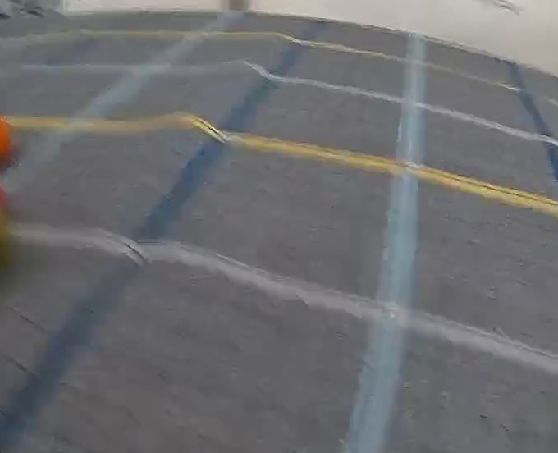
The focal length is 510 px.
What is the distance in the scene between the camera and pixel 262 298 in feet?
0.603

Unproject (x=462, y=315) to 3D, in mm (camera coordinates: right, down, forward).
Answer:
(72, 30, 186)

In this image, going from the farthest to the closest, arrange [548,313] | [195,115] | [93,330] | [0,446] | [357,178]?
[195,115]
[357,178]
[548,313]
[93,330]
[0,446]

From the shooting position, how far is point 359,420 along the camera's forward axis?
14.5cm

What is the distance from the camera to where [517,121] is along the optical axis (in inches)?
14.05

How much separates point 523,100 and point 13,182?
15.80 inches

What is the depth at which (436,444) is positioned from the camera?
0.140 metres

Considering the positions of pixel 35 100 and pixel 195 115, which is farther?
pixel 35 100

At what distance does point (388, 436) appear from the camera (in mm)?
141

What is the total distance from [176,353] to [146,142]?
0.507 ft

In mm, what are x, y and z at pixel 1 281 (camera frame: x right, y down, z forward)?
(-111, 20, 181)

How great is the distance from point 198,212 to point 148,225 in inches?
0.93

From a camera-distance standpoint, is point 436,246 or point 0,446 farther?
point 436,246

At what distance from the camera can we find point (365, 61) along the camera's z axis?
1.397 ft

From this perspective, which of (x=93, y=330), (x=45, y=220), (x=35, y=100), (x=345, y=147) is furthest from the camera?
(x=35, y=100)

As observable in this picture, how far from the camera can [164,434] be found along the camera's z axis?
0.135 meters

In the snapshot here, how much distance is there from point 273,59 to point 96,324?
1.010 feet

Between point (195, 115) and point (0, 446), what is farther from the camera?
point (195, 115)

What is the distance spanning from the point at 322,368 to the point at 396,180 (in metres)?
0.132

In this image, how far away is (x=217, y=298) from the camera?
0.598ft

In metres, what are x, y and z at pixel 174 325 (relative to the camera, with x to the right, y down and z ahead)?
(-0.036, 0.034, 0.170)

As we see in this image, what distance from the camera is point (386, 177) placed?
0.860 feet

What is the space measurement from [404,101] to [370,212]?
15.8 centimetres
